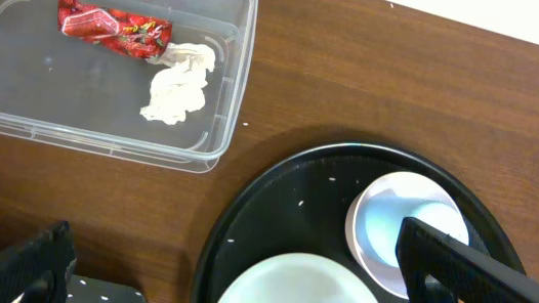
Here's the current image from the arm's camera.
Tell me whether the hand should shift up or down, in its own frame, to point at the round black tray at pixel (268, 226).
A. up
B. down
B
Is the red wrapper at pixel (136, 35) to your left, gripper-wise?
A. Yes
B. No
A
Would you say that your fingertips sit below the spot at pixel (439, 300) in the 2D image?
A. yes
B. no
B
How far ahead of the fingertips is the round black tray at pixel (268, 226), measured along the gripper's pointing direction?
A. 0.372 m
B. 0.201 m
B
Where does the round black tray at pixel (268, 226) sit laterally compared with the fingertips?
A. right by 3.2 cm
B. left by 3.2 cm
A
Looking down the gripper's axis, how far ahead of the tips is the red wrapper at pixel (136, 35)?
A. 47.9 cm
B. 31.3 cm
B
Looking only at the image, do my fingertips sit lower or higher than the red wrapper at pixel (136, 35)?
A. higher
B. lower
B
